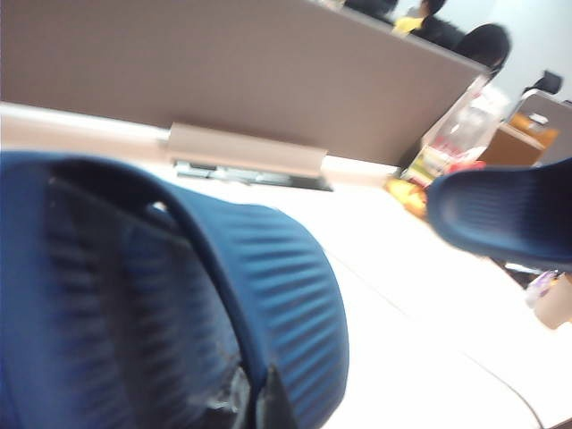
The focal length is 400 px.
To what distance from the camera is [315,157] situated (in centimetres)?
96.0

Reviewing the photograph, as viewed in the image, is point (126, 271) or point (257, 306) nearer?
point (257, 306)

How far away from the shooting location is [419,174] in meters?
1.04

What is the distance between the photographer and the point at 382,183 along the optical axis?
42.85 inches

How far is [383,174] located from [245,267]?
1.07 m

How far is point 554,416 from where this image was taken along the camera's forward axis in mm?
611

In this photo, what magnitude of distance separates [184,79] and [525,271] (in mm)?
848

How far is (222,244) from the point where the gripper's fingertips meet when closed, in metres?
0.03

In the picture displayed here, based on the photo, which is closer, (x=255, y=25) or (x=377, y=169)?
(x=255, y=25)

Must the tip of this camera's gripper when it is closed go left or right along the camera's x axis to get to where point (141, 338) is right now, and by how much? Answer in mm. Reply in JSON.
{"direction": "left", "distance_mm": 46}

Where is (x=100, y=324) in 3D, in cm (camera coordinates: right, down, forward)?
(-6.7, 3.8, 14.2)

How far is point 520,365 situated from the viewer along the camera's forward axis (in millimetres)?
679

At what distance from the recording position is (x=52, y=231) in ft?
0.43

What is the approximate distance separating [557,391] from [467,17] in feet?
11.18

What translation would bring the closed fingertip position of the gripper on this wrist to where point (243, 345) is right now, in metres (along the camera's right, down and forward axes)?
(-0.002, -0.009, -0.005)

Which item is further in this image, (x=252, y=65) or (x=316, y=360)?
(x=252, y=65)

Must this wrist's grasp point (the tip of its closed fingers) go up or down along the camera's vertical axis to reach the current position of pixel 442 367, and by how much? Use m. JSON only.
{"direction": "down", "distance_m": 0.187}

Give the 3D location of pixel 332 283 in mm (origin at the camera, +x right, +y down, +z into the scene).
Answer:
(12, 22, 128)

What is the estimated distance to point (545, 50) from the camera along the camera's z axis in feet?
10.82

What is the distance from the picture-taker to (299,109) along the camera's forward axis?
2.932 ft

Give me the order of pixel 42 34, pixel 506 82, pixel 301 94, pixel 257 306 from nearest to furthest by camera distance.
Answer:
pixel 257 306 < pixel 42 34 < pixel 301 94 < pixel 506 82

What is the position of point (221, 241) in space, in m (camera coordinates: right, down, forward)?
(-0.018, 0.006, 0.099)

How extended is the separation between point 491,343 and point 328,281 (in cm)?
68.6

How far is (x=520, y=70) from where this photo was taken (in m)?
3.40

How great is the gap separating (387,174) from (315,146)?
0.26 metres

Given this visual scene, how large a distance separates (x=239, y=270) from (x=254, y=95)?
2.547 ft

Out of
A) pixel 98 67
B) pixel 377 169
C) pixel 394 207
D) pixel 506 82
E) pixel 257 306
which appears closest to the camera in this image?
pixel 257 306
